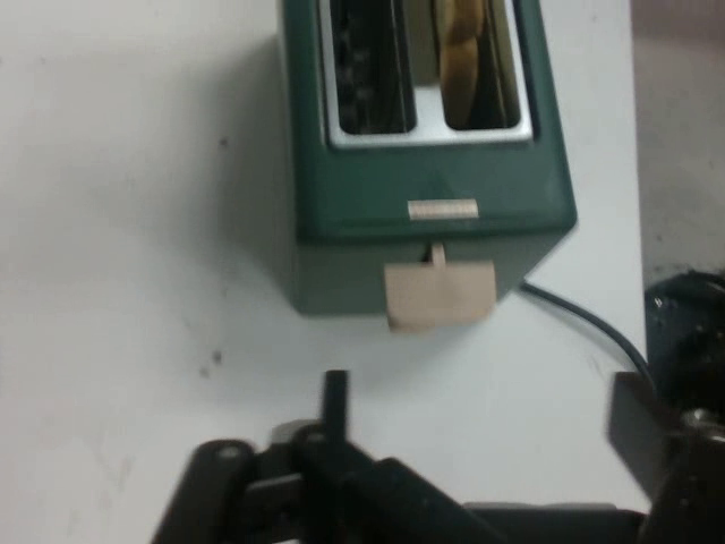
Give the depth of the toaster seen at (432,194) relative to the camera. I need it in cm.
Roughly 30 cm
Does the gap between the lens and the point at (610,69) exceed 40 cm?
Yep
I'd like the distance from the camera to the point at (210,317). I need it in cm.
Roughly 42 cm
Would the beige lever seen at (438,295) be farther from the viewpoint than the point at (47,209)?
Nope
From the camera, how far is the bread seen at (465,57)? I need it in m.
Roughly 0.31 m
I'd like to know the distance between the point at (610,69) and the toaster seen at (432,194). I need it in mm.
Roughly 271 mm
